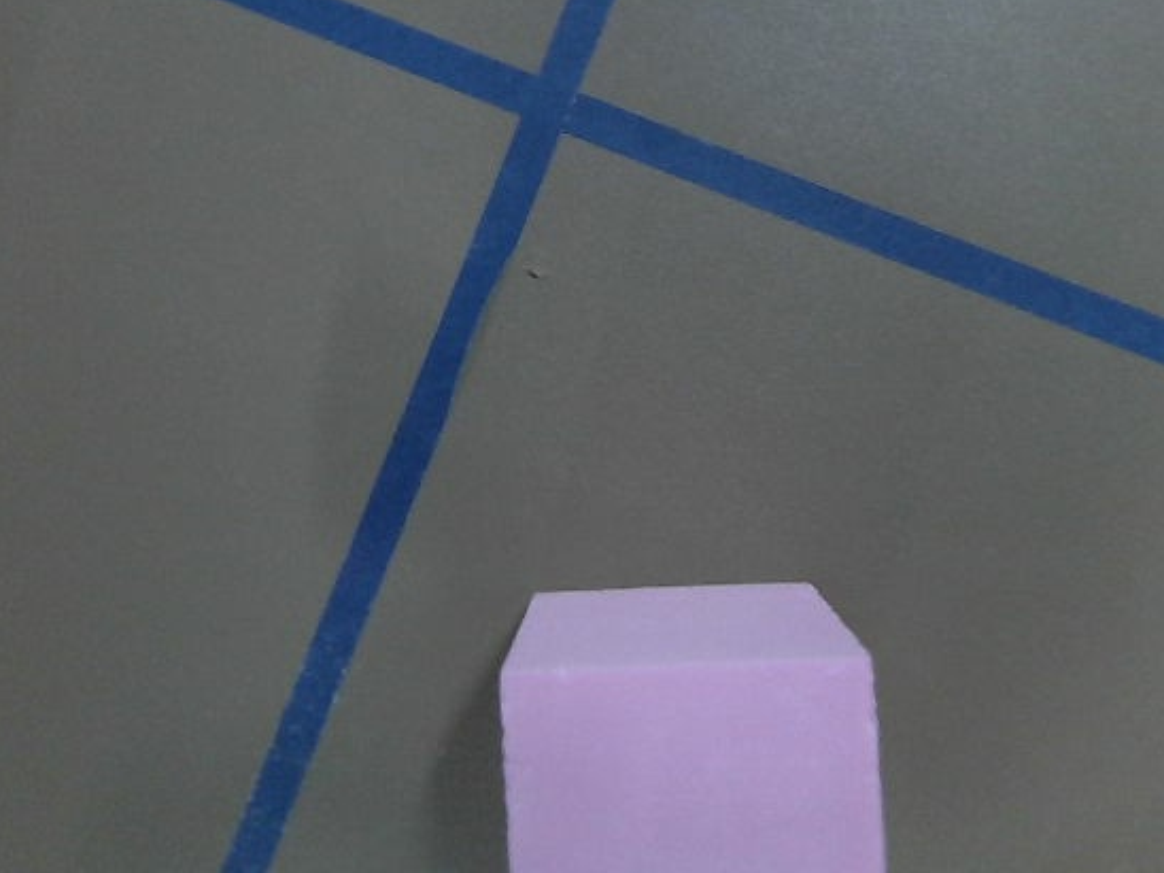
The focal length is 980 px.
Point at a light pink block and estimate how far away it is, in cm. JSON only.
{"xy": [689, 725], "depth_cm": 16.3}
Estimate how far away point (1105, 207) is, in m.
0.226
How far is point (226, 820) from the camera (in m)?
0.221
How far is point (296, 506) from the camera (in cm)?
22.3
